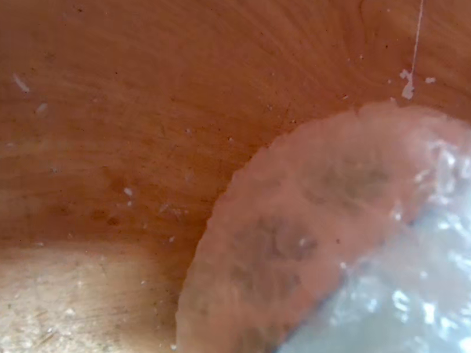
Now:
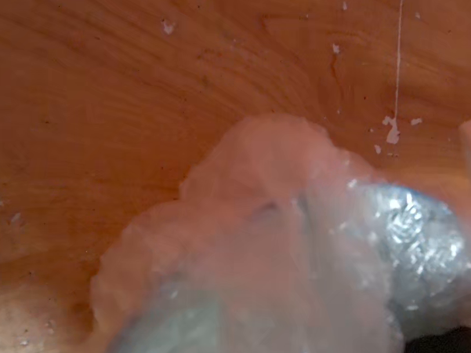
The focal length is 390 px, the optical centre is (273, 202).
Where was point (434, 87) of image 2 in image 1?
[449, 48]
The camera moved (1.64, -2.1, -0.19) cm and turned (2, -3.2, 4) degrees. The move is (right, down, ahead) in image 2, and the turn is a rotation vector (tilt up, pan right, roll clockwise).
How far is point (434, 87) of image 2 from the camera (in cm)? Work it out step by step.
In image 1: (449, 48)
Lens distortion: small, but non-square pixels can throw off triangulation
Depth ≈ 22.6 cm
